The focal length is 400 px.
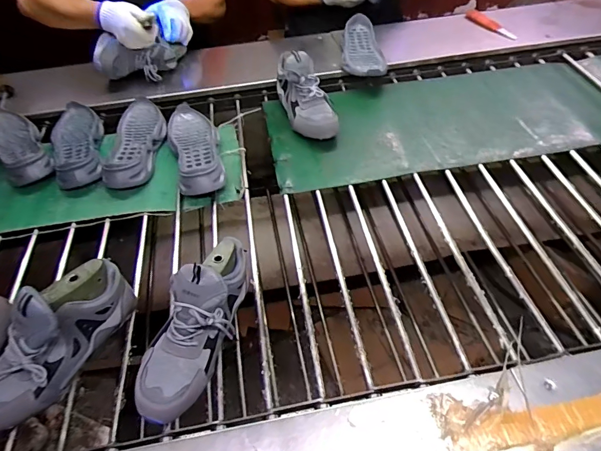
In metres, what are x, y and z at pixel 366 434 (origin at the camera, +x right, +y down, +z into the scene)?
(0.081, 0.257, 0.490)

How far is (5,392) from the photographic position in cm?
50.9

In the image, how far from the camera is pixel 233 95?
3.602 ft

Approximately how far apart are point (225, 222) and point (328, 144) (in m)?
0.454

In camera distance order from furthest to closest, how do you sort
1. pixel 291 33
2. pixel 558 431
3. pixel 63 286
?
pixel 291 33
pixel 63 286
pixel 558 431

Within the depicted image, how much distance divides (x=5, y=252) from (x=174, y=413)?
478mm

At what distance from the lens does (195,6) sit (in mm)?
1253

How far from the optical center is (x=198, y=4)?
1267 millimetres

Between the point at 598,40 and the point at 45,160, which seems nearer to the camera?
the point at 45,160

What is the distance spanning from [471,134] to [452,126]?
0.045m

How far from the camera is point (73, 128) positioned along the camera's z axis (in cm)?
96.9

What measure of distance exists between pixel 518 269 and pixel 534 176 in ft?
1.054

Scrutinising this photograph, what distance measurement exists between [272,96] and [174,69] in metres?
0.299

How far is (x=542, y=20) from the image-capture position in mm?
1187

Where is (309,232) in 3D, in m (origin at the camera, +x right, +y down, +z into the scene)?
(0.025, 0.021, 1.144)

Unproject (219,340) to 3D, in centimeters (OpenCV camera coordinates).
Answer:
(-11.8, 16.5, 57.6)

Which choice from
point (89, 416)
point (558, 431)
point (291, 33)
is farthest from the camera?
point (291, 33)

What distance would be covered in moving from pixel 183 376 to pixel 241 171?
48.6 centimetres

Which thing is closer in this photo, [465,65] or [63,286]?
[63,286]

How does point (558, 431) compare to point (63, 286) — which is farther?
point (63, 286)

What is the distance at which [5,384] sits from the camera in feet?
1.680

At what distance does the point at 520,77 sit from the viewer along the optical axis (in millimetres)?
1083

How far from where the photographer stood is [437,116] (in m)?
0.958
